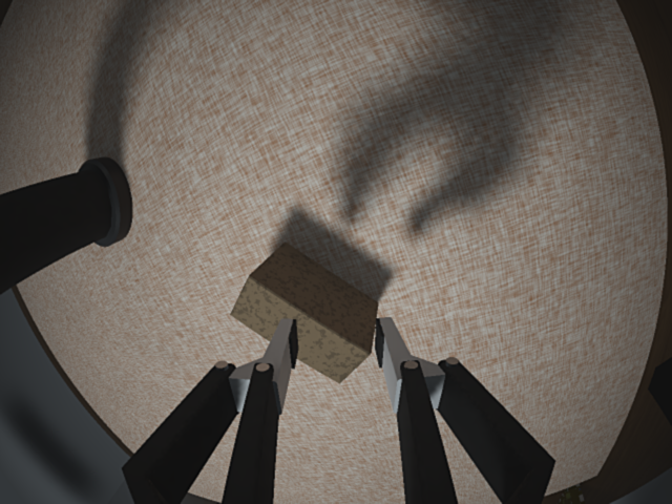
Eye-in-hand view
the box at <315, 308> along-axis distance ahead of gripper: 1 inch.
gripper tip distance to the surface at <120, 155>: 10 inches.
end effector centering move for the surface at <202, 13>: Left 4 inches, up 8 inches.
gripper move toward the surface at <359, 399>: Right 1 inch, down 5 inches, forward 3 inches.
